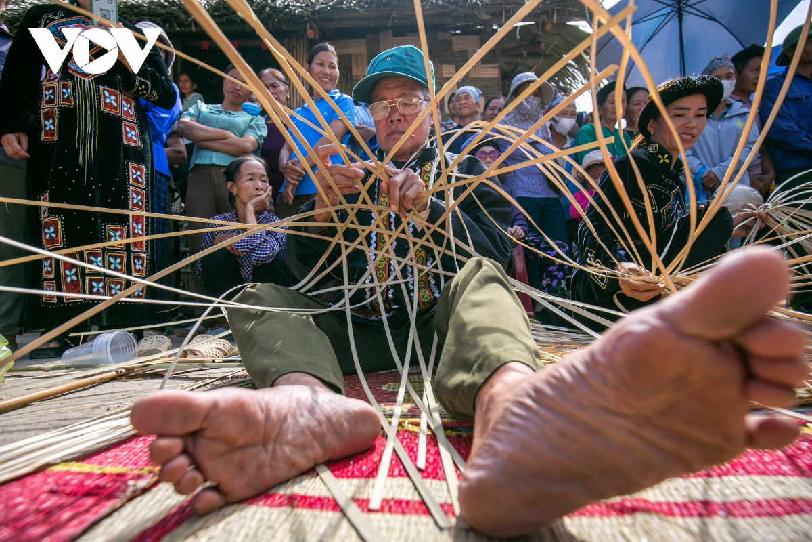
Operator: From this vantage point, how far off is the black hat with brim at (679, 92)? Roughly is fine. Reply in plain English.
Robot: I'd estimate 1.6 meters.
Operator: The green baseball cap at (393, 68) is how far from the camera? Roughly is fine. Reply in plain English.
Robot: Estimated at 1.4 meters.
